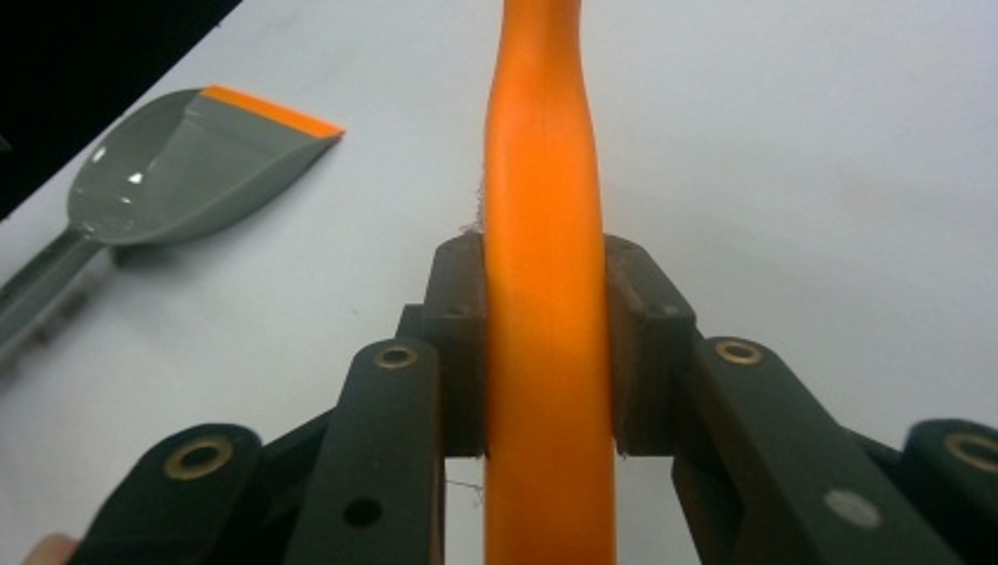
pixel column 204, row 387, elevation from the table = 0 mm.
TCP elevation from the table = 104 mm.
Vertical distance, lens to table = 202 mm.
